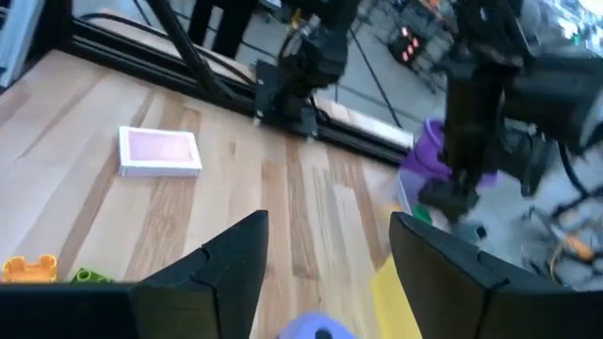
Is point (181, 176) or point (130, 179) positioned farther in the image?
point (181, 176)

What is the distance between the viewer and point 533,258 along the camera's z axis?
2563 millimetres

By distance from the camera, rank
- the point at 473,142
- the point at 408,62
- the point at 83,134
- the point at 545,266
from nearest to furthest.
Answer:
the point at 473,142 < the point at 83,134 < the point at 545,266 < the point at 408,62

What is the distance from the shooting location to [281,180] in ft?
1.56

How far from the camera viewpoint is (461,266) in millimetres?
67

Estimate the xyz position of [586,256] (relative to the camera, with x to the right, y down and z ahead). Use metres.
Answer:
(2.491, 0.758, 2.672)

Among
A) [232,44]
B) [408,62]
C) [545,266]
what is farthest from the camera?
[408,62]

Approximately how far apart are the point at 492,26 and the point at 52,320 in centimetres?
35.9

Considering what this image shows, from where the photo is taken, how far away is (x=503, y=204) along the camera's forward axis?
9.906ft

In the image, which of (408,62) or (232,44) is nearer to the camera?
(232,44)

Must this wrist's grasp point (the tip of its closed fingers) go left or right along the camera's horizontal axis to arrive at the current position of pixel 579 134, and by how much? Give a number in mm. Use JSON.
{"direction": "right", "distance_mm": 221}

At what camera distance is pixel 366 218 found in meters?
0.51

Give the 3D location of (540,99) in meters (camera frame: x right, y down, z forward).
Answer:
(0.209, -0.062, 0.267)

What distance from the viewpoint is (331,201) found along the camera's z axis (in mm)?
496

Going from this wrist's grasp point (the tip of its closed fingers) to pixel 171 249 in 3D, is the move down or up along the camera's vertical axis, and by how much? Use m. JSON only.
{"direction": "down", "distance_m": 0.065}

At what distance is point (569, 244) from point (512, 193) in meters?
0.76

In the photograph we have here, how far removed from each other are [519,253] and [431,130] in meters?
2.62

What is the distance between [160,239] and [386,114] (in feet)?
10.43

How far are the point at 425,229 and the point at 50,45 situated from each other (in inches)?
21.62

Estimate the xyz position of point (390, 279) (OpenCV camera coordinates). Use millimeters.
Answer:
(110, 135, 379)

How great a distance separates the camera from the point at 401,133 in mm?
791

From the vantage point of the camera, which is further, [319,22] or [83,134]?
[319,22]

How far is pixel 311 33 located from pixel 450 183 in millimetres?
295

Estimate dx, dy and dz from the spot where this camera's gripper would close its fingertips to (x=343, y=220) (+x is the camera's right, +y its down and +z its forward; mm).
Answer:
(54, 61, 370)

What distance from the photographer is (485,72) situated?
30.1 cm

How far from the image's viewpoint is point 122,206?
330 millimetres

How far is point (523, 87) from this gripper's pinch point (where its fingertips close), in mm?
270
